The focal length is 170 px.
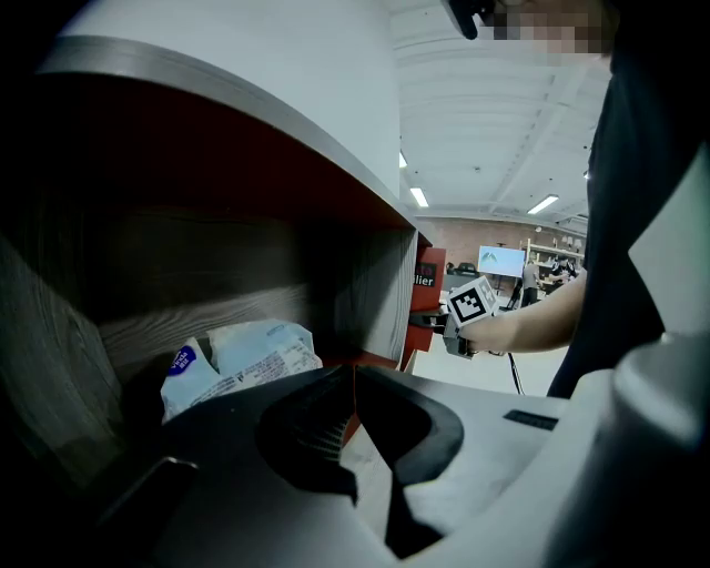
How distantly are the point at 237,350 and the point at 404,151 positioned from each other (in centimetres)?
321.9

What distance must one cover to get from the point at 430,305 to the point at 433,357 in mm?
2027

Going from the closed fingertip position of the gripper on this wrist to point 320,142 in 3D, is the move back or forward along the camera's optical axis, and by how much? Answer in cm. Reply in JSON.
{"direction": "back", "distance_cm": 5.9}

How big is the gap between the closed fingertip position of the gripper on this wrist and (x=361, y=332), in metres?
0.174

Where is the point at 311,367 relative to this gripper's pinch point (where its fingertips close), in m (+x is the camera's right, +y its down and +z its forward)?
(-0.049, 0.026, 0.035)

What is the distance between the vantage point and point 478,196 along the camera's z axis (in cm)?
341.3

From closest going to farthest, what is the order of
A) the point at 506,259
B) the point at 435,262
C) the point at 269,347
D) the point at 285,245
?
the point at 269,347 → the point at 285,245 → the point at 435,262 → the point at 506,259

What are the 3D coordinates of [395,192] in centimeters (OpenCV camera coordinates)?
(13.7, -31.2, 52.3)

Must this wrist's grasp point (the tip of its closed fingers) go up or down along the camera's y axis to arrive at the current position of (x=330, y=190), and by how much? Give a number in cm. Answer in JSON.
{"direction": "up", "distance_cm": 11.0}

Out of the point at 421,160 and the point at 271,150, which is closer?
the point at 271,150

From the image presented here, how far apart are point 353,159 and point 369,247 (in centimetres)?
18.4

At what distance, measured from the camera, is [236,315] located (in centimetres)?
15.5

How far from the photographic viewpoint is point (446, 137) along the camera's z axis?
171.7cm

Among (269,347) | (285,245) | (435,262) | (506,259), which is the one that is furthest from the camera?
(506,259)

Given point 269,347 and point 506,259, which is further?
point 506,259

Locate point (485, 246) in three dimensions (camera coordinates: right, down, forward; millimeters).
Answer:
(3489, -991, 3798)

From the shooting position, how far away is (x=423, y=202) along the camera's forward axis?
3.623 meters

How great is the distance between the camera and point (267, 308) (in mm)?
188

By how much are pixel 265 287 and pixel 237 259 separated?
0.047 m

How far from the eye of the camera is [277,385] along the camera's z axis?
0.246 feet

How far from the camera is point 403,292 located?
0.777 ft

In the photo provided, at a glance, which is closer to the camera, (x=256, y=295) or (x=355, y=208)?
(x=355, y=208)

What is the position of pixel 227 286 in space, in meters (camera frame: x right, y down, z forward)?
(-0.127, 0.003, 0.144)

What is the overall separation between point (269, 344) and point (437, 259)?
14.47 inches

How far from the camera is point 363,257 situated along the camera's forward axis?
260 millimetres

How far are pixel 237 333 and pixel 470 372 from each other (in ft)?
7.755

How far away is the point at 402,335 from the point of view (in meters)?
0.246
